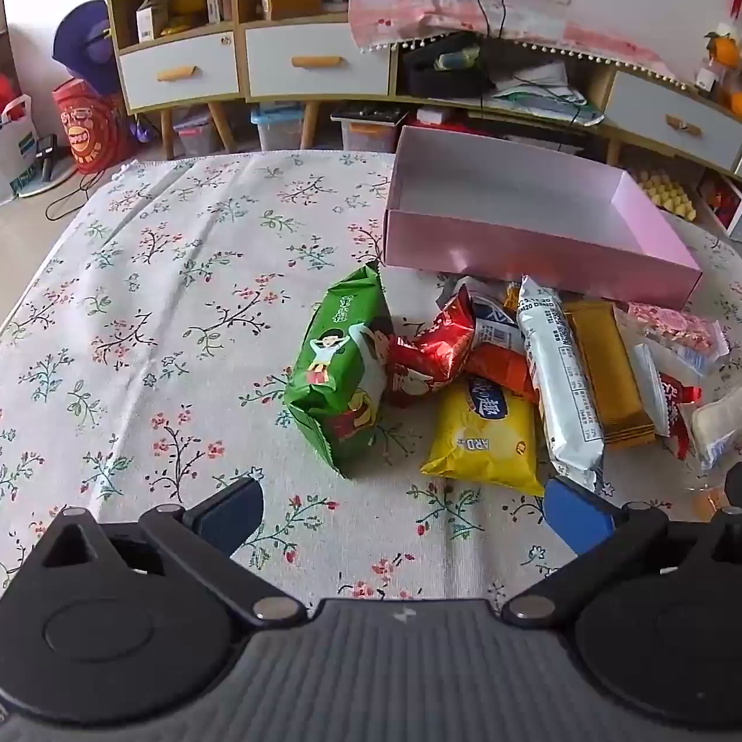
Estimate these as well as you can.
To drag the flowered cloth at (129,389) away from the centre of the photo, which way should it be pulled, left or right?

Left.

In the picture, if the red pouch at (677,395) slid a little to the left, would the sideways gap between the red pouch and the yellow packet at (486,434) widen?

No.

